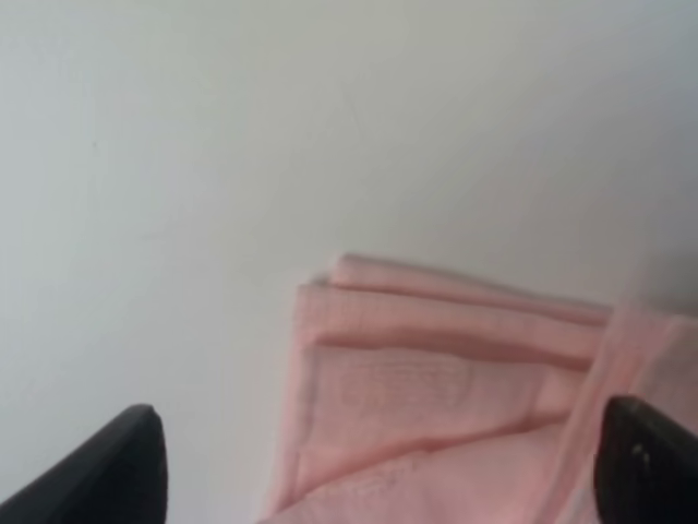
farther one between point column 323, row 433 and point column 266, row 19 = point column 323, row 433
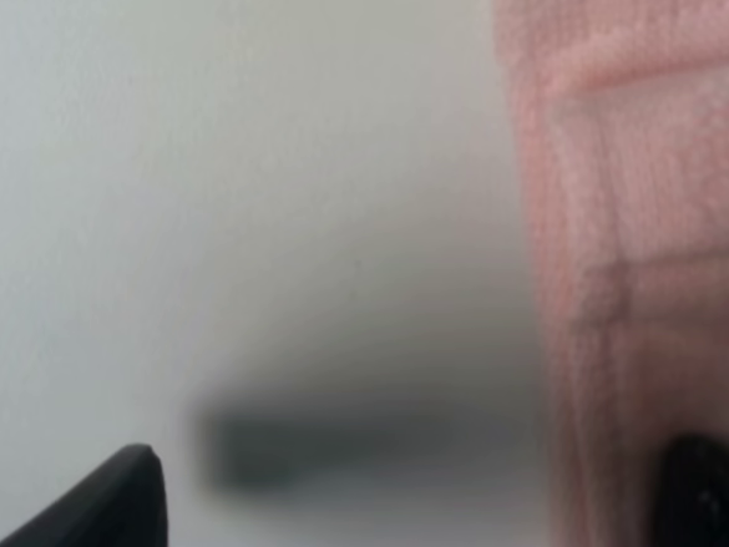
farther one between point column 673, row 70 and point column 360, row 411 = point column 360, row 411
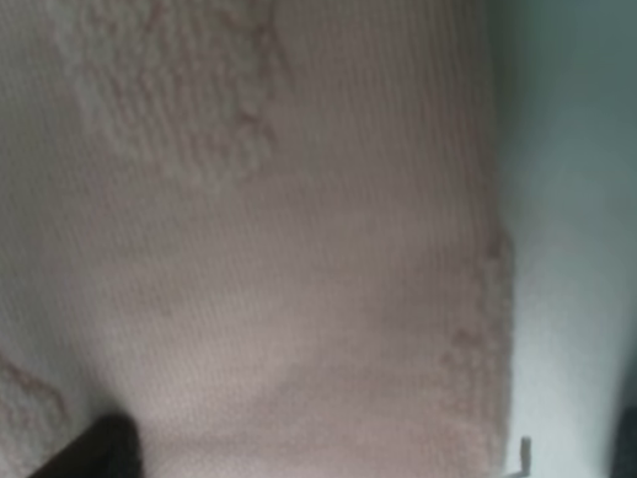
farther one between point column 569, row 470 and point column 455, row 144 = point column 569, row 470
